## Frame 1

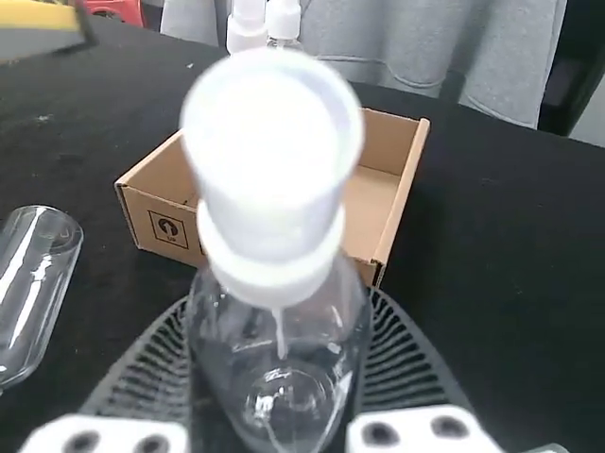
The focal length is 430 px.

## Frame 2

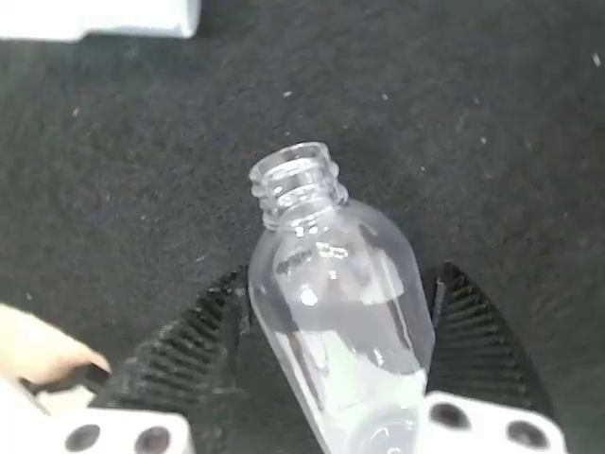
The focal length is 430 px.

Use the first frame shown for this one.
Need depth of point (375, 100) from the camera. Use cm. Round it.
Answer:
Point (375, 100) appears at a camera distance of 42cm.
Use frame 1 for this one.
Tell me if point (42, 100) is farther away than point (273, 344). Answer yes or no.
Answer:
yes
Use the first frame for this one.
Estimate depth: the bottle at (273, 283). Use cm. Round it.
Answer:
The distance from the camera to the bottle at (273, 283) is 9cm.
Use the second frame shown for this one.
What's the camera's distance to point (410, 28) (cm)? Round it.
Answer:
Point (410, 28) sits 10cm from the camera.
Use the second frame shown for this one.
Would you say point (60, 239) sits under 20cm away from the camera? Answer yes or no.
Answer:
yes
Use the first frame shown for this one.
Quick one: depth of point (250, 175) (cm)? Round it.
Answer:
From the lens, point (250, 175) is about 6cm away.
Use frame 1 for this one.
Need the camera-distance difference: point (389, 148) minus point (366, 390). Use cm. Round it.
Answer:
From the viewpoint, point (389, 148) is farther than point (366, 390) by approximately 23cm.
